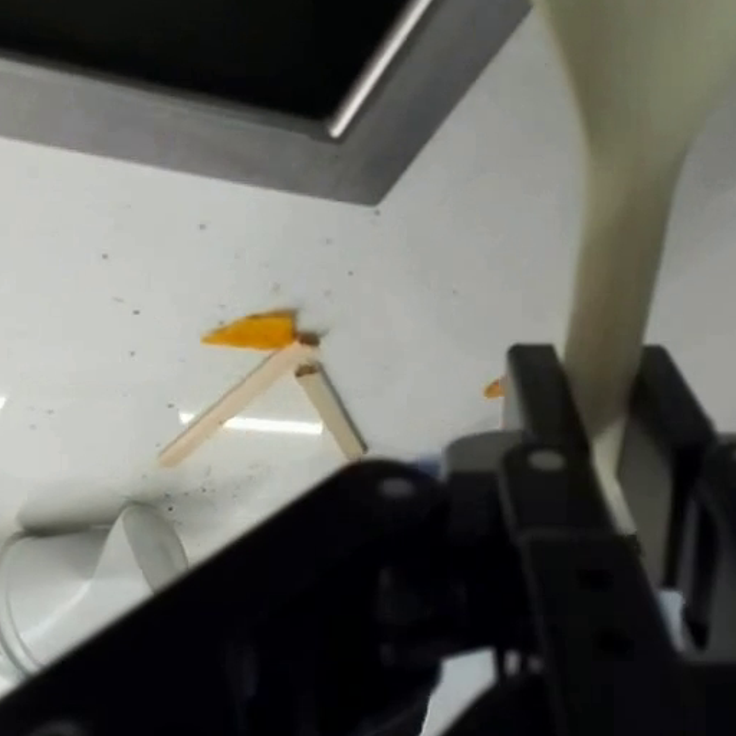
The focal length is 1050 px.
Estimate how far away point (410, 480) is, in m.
0.121
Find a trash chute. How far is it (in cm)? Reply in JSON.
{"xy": [39, 101], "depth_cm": 16.9}
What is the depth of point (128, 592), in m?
0.303
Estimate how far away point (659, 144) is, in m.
0.144
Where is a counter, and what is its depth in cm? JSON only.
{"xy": [398, 276], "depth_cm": 23.2}
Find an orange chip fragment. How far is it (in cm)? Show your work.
Position in the image: (253, 332)
Opposite edges: (207, 345), (297, 325)
Apparent span = √((297 − 207)² + (345 − 325)²) = 92 px
Physical span ≈ 2.1 cm
Depth = focal length × physical span / apparent span = 1050 × 2.1 / 92 = 24.0 cm
